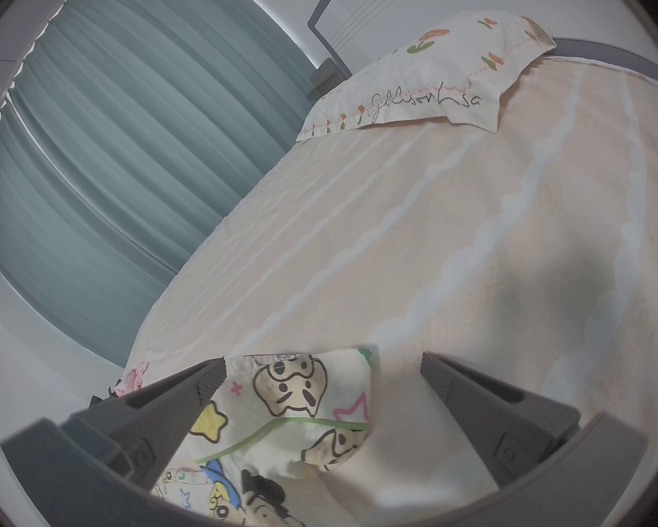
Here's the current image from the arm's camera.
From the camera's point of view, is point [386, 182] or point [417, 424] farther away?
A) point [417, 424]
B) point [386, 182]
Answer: B
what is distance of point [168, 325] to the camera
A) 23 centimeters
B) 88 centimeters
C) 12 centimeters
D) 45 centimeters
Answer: D
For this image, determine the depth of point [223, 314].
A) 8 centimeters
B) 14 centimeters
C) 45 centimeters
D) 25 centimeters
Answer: D
